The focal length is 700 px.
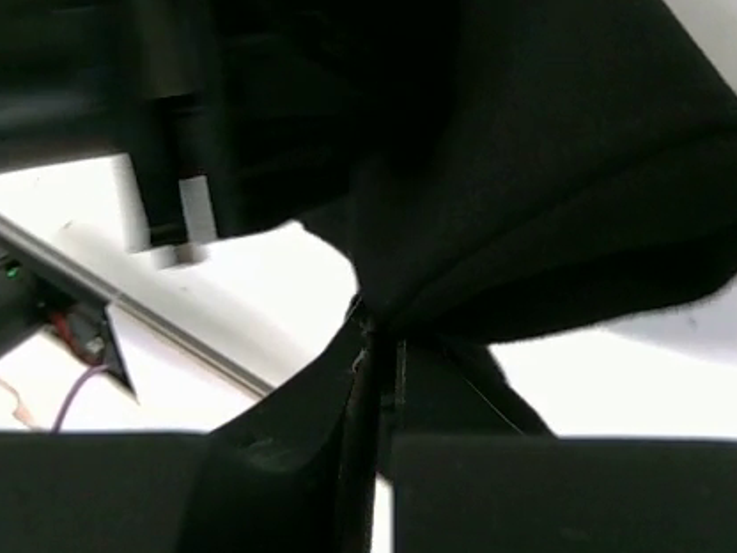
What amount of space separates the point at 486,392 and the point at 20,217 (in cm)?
52.7

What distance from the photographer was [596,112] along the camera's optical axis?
12.6cm

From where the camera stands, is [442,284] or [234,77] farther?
[234,77]

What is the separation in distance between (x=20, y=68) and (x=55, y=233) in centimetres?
38.9

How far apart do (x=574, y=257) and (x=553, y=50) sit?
0.047 m

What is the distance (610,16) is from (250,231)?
115 mm

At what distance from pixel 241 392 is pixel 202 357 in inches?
1.48

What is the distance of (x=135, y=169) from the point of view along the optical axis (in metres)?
0.175

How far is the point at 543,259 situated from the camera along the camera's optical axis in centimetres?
12.4

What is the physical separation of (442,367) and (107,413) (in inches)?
24.68

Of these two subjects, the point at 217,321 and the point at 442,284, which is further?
the point at 217,321

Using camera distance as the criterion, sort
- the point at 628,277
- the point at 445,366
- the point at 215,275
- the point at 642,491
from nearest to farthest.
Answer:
1. the point at 642,491
2. the point at 445,366
3. the point at 628,277
4. the point at 215,275

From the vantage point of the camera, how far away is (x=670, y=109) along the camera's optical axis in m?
0.120

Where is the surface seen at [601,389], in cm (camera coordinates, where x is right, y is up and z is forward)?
(9.5, -4.6, 28.1)

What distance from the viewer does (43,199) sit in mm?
496

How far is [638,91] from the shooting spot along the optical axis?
4.91 inches

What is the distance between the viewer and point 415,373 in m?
0.100

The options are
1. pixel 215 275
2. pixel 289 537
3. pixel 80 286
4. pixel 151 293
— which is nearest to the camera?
pixel 289 537

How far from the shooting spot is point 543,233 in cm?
12.2

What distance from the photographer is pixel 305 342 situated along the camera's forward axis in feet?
1.309

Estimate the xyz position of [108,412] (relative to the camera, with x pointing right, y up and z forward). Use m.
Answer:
(-0.235, -0.122, 0.660)

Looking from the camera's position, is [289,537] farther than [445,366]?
No

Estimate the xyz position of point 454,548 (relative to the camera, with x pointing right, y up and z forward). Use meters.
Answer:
(0.004, -0.012, 0.031)
